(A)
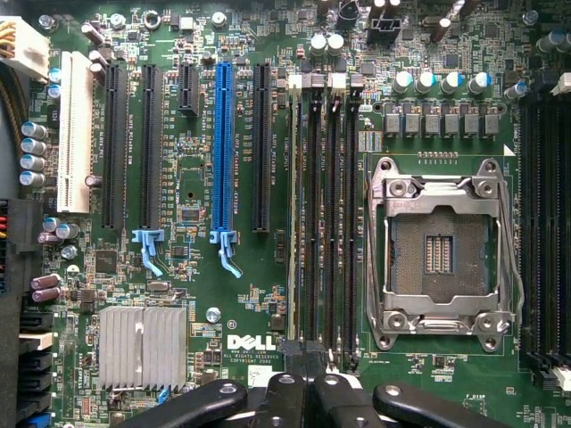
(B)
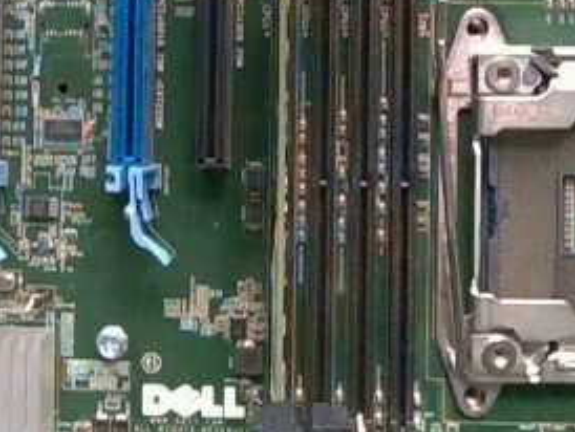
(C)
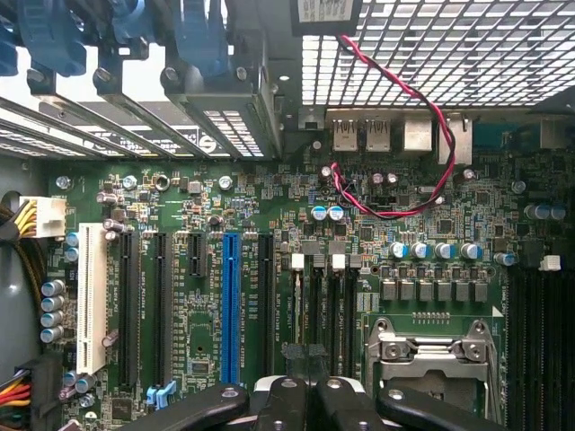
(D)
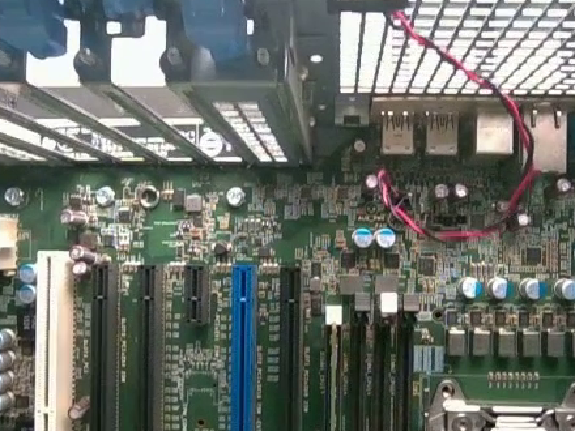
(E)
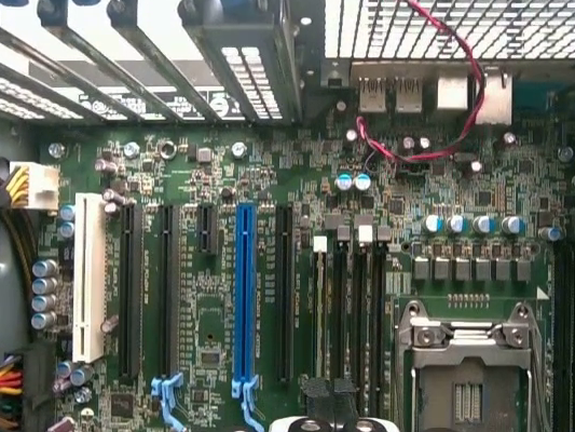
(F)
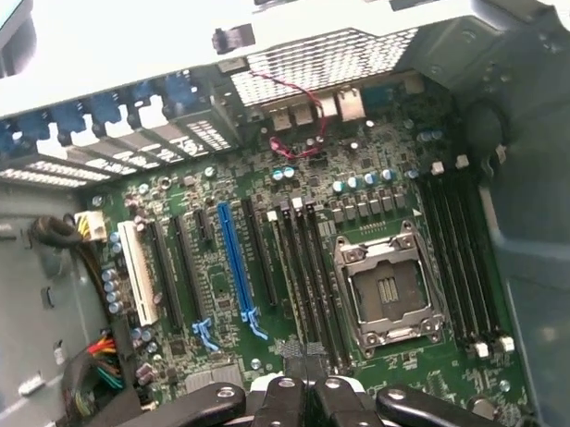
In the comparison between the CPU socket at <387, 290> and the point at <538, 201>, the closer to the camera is the point at <538, 201>.
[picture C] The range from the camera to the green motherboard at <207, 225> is 21 cm.
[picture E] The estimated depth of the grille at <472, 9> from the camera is 14 cm.
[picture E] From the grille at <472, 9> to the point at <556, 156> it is 11 cm.
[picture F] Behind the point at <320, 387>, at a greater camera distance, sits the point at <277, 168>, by 20 cm.
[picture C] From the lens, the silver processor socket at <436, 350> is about 20 cm away.
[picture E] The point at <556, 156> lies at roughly 22 cm from the camera.
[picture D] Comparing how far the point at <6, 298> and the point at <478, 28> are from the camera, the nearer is the point at <478, 28>.
